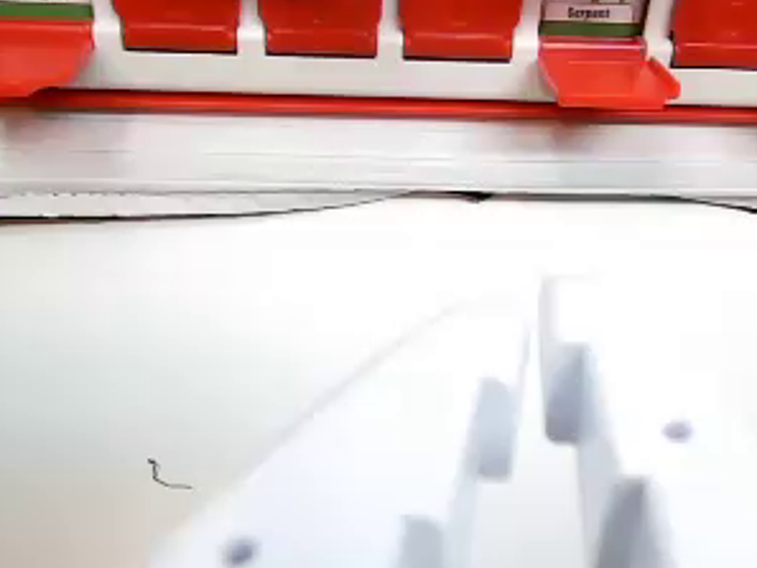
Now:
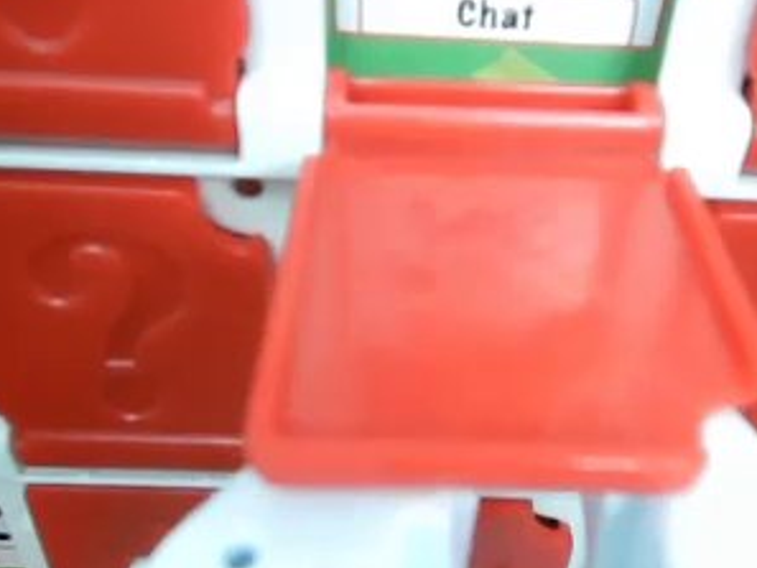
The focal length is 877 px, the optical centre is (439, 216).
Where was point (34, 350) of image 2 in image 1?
out of view
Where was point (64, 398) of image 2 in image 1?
out of view
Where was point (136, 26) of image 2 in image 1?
out of view
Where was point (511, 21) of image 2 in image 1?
out of view
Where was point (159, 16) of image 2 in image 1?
out of view
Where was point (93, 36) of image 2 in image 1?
out of view
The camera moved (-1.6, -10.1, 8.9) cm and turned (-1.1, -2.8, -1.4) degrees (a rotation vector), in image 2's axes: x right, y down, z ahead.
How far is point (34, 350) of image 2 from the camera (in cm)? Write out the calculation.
Match in image 1: out of view, so can't triangulate
Depth by eye: about 8.0 cm
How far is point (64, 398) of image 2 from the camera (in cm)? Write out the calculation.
Match in image 1: out of view, so can't triangulate
Depth by eye: about 8.4 cm
